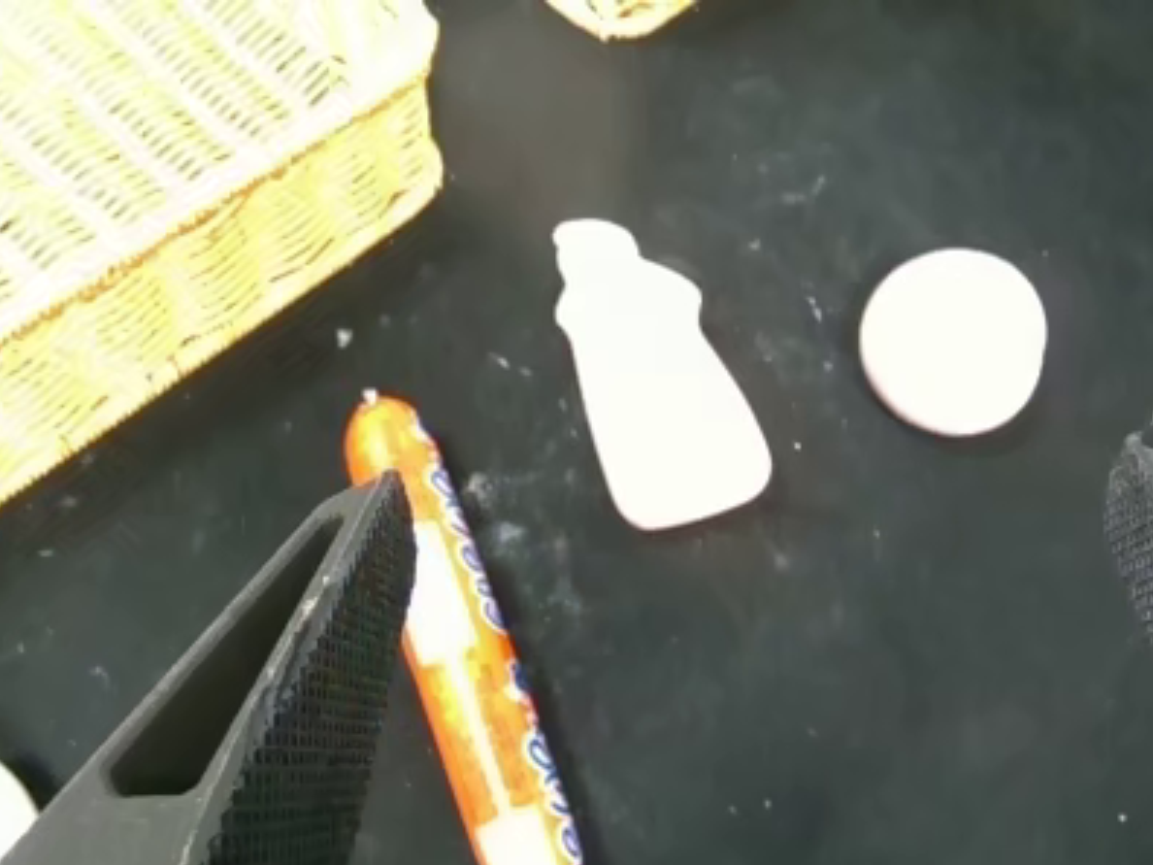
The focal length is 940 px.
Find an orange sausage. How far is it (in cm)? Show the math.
Pixel: (458, 650)
Edges: (417, 681), (511, 648)
Apparent span = √((511 - 417)² + (681 - 648)²) = 100 px
Actual span ≈ 2.8 cm
Distance = focal length · actual span / apparent span = 940 · 2.8 / 100 = 26.3 cm
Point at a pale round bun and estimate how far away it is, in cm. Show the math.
Pixel: (950, 336)
Edges: (861, 325), (1042, 358)
Apparent span = √((1042 - 861)² + (358 - 325)²) = 184 px
Actual span ≈ 6.6 cm
Distance = focal length · actual span / apparent span = 940 · 6.6 / 184 = 33.7 cm
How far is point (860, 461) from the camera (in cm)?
34.6
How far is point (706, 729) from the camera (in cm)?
29.9
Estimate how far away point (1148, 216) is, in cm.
41.7
